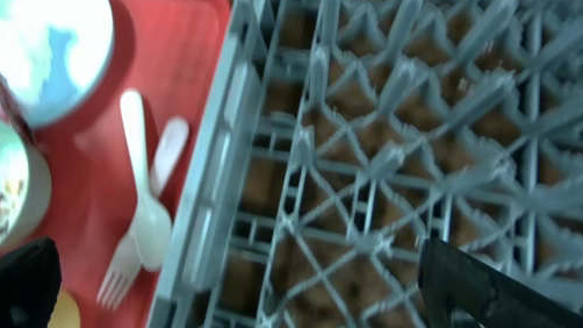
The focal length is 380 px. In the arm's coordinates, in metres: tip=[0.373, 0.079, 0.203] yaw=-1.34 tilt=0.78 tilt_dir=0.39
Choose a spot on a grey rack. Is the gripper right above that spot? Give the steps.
Grey rack: at (429, 84)
Going straight down, the gripper lands at: (280, 252)
Error right in the image ≈ 0.118 m
Error up in the image ≈ 0.123 m
Image right, in the arm's axes = (cos(yaw), sin(yaw)) = (cos(-1.34), sin(-1.34)) = (0.229, -0.973)
Image up, in the arm's axes = (-sin(yaw), cos(yaw)) = (0.973, 0.229)
Move = error right · image right + error up · image up = 0.118 · (0.229, -0.973) + 0.123 · (0.973, 0.229) = (0.147, -0.087) m
Goal = tip + move = (0.373, 0.079) + (0.147, -0.087) = (0.520, -0.008) m
Length of the move = √(0.147² + (-0.087)²) = 0.171 m
Lined up (within 0.02 m)? 0.171 ≥ 0.02, so no
